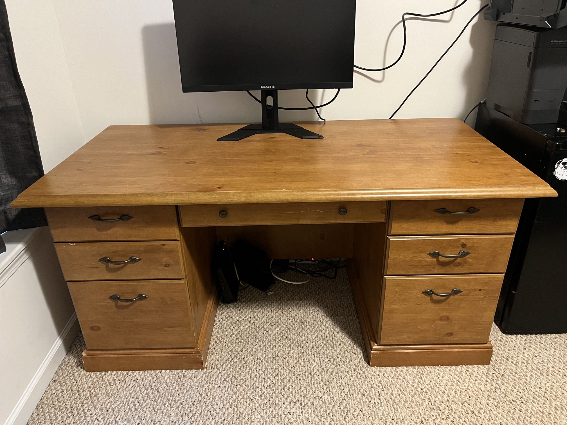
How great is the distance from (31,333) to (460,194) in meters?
1.35

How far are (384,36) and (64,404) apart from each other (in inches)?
67.1

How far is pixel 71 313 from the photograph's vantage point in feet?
5.19

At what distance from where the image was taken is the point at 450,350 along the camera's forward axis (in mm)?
1407

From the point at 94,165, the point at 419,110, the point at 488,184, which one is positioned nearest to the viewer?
the point at 488,184

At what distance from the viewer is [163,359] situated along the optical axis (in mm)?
1423

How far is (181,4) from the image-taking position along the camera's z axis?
138 centimetres

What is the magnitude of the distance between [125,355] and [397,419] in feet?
2.96

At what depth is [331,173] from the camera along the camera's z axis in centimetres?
120

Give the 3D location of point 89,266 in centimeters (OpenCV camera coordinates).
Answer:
(-59, 17, 127)

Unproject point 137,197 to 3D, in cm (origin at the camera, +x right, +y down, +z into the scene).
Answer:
(-39, -4, 110)

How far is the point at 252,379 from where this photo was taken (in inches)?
55.4

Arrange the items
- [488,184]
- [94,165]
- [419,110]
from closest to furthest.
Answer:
1. [488,184]
2. [94,165]
3. [419,110]

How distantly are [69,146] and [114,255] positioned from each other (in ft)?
2.08

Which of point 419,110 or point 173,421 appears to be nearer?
point 173,421

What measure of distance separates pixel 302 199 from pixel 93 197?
1.83ft

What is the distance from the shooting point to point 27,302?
132 cm

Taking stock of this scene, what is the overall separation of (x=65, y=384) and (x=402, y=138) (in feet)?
4.68

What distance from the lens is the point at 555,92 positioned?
1345 millimetres

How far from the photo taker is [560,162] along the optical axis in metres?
1.25

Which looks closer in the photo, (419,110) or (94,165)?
(94,165)

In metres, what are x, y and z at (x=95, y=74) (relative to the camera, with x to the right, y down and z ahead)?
(-0.74, -0.55, 1.64)

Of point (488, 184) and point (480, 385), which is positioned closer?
point (488, 184)
